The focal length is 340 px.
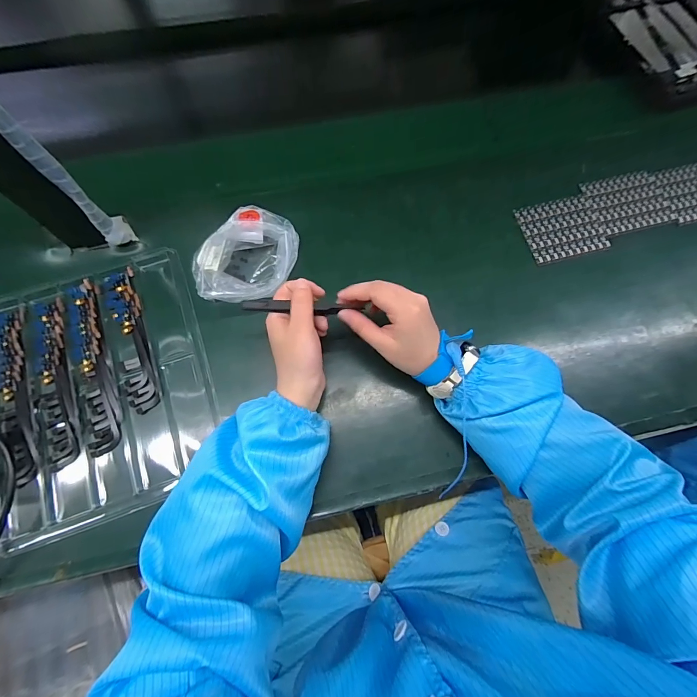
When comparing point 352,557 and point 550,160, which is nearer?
point 550,160

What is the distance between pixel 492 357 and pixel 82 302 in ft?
1.51

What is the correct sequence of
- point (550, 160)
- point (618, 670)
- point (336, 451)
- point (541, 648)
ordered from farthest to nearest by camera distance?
point (550, 160) > point (336, 451) > point (541, 648) > point (618, 670)

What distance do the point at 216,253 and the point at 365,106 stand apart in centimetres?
72.8

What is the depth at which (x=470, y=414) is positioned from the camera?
32.2cm

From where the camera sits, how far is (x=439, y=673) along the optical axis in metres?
0.26

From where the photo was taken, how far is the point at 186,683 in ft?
0.74

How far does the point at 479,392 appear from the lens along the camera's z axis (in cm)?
32.1

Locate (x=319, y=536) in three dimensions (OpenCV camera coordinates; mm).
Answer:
(-45, 292, 528)

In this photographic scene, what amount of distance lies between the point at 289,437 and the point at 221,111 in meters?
0.81

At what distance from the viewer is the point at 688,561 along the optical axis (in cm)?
22.7

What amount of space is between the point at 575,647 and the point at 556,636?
0.59 inches

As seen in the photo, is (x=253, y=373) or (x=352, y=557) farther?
(x=352, y=557)

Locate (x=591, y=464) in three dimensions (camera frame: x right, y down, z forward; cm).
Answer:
(21.4, 10.3, 30.1)

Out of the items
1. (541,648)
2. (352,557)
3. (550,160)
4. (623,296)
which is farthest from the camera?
(352,557)

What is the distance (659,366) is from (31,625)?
2.917 ft

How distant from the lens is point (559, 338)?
397 mm

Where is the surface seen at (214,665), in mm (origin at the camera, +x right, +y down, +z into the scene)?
(-90, 214, 229)

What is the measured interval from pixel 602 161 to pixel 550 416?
441mm

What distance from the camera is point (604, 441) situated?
0.30m

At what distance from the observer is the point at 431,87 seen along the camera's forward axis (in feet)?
2.89

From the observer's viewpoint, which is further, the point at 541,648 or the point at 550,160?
the point at 550,160

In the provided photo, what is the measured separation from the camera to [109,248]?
0.42 m
